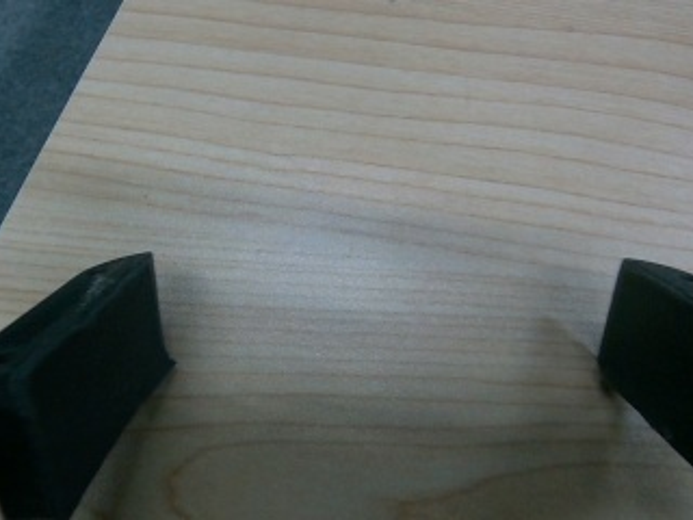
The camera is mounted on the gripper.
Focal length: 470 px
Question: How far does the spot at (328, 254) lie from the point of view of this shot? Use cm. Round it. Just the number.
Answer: 10

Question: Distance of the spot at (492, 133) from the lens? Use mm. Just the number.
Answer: 120

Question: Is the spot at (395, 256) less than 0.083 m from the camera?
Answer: no

